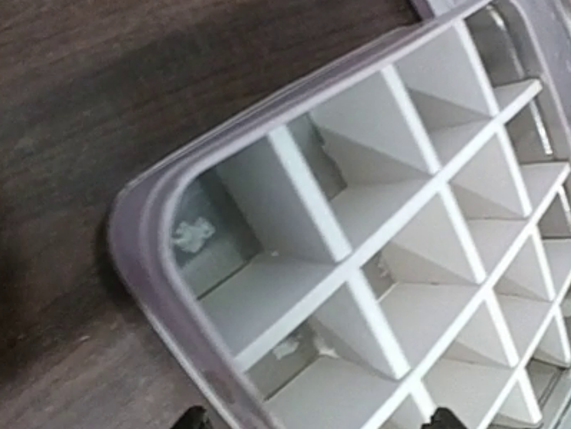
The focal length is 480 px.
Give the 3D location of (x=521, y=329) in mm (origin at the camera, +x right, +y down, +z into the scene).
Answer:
(100, 51, 186)

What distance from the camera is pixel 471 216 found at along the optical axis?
7.69 inches

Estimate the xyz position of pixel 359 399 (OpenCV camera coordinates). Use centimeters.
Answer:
(2.2, 5.8, 14.1)

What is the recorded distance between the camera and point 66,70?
0.449ft

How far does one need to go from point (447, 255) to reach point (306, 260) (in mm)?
56

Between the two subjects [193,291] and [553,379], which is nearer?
[193,291]

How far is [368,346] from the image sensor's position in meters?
0.143

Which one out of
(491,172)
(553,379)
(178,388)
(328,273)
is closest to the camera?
(328,273)

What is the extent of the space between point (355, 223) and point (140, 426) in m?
0.098

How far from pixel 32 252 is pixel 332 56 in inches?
5.43

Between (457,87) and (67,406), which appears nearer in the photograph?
(67,406)

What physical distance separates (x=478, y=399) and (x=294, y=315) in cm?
9.9

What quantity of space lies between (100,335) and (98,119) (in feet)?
0.222

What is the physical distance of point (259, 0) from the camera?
175mm

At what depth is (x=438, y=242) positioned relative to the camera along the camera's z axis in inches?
6.37

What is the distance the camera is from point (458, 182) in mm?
190

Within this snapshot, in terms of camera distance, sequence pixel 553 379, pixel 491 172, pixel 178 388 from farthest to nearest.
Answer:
1. pixel 553 379
2. pixel 491 172
3. pixel 178 388

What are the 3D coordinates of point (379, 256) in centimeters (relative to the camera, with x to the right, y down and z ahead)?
(3.7, 1.7, 18.8)

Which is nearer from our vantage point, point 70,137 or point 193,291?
point 70,137

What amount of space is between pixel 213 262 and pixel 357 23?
121 millimetres

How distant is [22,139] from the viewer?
0.130 metres

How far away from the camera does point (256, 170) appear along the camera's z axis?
132mm

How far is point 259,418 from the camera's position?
0.110 metres
